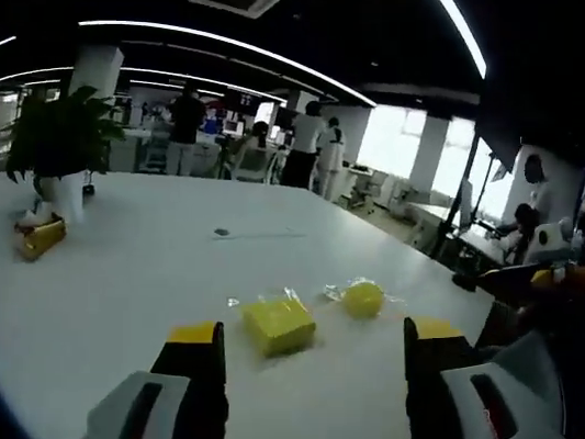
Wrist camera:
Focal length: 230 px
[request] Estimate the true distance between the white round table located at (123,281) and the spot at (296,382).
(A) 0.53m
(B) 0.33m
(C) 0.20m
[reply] B
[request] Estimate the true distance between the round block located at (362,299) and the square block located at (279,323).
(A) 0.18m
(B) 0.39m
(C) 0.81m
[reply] A
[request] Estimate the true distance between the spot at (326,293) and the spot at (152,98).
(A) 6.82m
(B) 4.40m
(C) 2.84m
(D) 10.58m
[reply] A
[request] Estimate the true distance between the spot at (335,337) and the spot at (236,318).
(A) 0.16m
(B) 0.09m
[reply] A
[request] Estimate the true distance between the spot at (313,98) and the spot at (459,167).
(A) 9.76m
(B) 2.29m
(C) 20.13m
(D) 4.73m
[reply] D
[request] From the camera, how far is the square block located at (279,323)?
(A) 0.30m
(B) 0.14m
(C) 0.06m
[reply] A
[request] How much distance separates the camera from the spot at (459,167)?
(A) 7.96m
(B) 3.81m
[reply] B
